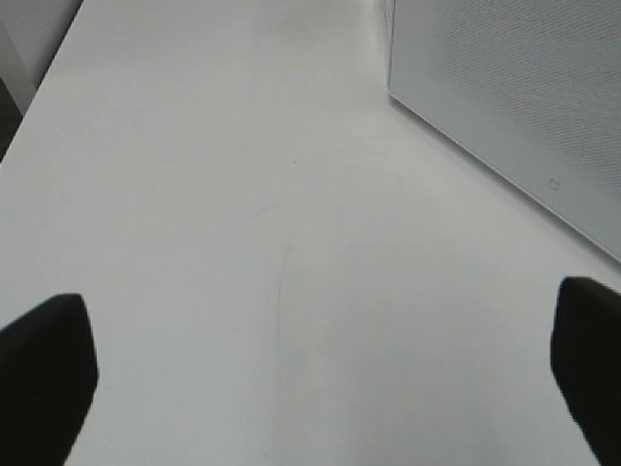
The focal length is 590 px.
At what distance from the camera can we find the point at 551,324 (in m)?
0.399

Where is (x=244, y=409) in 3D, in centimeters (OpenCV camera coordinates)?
(-4.1, 10.9, 37.5)

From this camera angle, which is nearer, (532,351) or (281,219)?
(532,351)

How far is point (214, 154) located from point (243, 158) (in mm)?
27

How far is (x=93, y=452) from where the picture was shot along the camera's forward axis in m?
0.366

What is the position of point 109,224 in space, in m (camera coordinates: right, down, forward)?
(-0.160, -0.008, 0.477)

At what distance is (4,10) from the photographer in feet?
1.790

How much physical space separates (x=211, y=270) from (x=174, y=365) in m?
0.076

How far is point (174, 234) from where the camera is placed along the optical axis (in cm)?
46.6

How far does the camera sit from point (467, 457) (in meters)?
0.350

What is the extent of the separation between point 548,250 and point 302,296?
0.185m

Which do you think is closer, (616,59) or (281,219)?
(616,59)

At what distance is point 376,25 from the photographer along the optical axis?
63.1cm

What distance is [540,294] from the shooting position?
41.3cm

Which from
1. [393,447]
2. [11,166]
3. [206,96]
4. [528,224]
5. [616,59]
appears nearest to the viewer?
[616,59]

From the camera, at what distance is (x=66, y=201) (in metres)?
0.496

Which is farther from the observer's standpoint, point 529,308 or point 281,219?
point 281,219

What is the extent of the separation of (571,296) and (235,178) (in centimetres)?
40.7

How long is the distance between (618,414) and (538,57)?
29.3 centimetres

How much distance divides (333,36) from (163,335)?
0.374 metres

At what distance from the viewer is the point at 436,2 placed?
0.420m

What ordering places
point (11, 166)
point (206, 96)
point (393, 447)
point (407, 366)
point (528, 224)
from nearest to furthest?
point (393, 447), point (407, 366), point (528, 224), point (11, 166), point (206, 96)

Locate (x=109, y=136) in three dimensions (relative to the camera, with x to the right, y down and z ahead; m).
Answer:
(-0.184, -0.088, 0.543)
